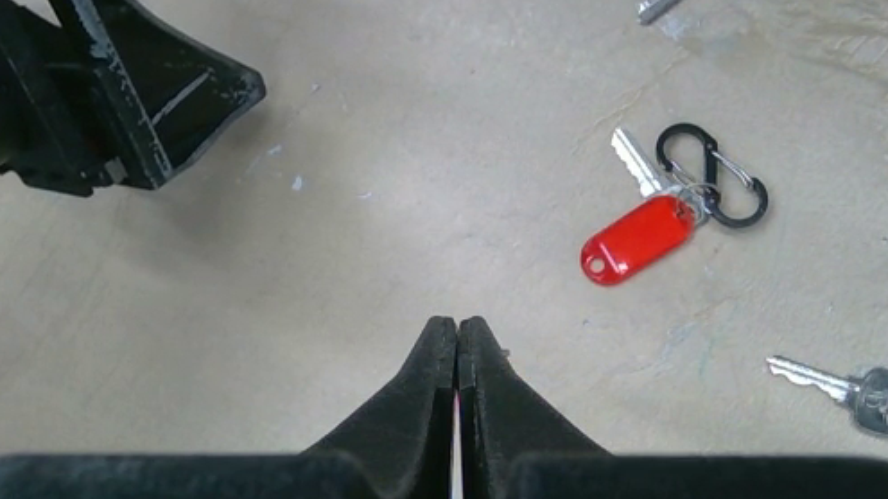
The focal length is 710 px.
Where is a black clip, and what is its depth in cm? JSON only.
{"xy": [707, 185], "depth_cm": 27.6}
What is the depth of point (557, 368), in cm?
29.5
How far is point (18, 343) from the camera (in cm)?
38.3
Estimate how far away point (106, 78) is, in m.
0.249
